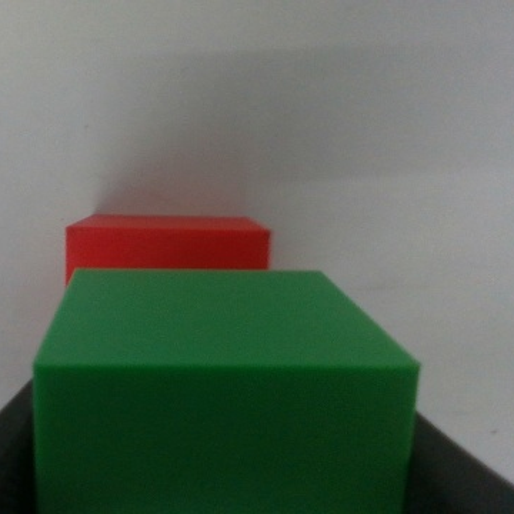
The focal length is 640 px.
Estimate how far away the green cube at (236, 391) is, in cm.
9.8
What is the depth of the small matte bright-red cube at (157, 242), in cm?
18.4
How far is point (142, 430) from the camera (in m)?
0.100
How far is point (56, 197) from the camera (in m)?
0.208
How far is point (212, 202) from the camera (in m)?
0.209
